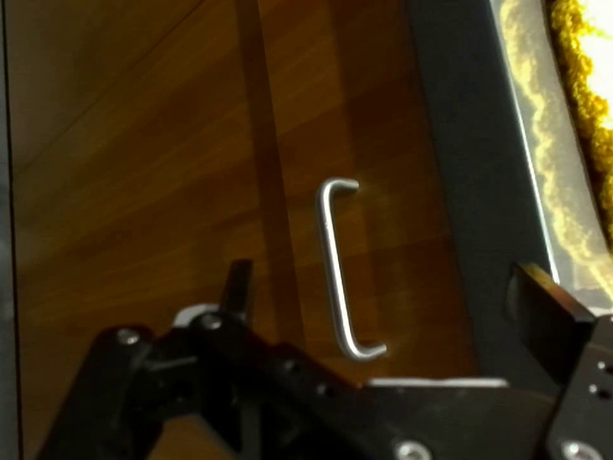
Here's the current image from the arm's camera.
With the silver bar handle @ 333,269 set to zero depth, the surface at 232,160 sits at 4.5 inches.
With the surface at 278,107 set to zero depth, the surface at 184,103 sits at 3.4 inches.
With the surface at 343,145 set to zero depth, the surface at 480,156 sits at -2.7 inches.
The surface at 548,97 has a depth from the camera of 9.7 inches.
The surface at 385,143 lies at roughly 10.3 inches from the camera.
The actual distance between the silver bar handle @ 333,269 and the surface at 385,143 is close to 3.0 inches.
